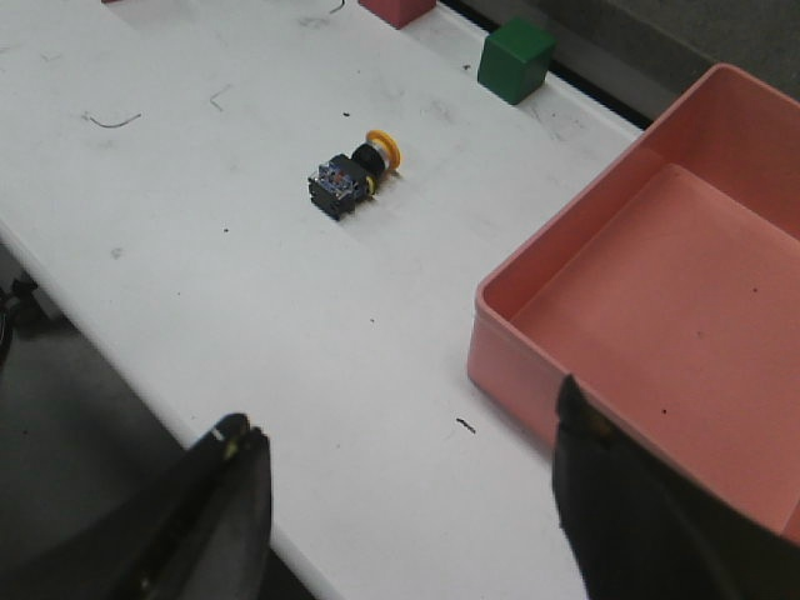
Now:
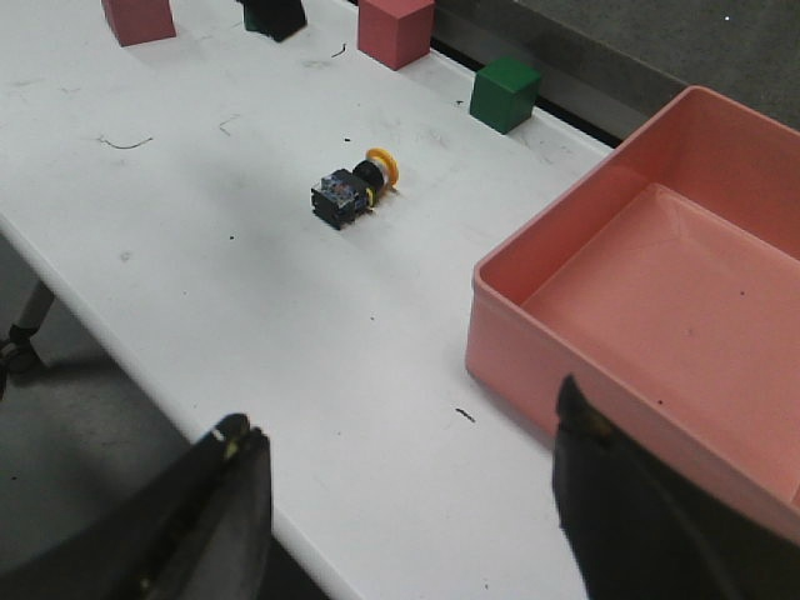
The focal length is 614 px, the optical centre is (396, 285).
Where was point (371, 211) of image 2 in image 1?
[372, 199]
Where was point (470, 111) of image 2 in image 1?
[478, 79]
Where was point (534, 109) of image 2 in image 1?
[547, 75]
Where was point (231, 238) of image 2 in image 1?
[225, 230]
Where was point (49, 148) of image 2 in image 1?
[31, 128]
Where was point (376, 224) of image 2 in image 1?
[377, 213]
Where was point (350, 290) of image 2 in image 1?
[349, 288]
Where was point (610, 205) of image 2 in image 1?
[624, 195]
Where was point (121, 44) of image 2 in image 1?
[104, 1]
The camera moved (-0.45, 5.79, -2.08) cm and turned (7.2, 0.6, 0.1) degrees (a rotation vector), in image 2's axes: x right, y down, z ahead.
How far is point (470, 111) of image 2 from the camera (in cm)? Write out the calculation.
Match in image 1: (478, 79)
Lens distortion: small
Corrected for the turn = (478, 79) rotated by (-7.2, -0.6, -0.1) degrees = (469, 162)
Shift in y = 162 - 111 = 51 px
Pixels from centre = 162 - 285 = -123 px
Depth = (focal length * move down - pixels from centre * move ahead) / shift = (614 * 5.79 - (-123) * (-2.08)) / 51 = (3555.06 - 255.84) / 51 = 3299.22 / 51 = 64.7 cm
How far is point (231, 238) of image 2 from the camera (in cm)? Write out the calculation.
Match in image 1: (225, 230)
Lens distortion: small
Corrected for the turn = (225, 230) rotated by (-7.2, -0.6, -0.1) degrees = (219, 308)
Shift in y = 308 - 238 = 70 px
Pixels from centre = 308 - 285 = 23 px
Depth = (focal length * move down - pixels from centre * move ahead) / shift = (614 * 5.79 - 23 * (-2.08)) / 70 = (3555.06 - (-47.84)) / 70 = 3602.9 / 70 = 51.5 cm
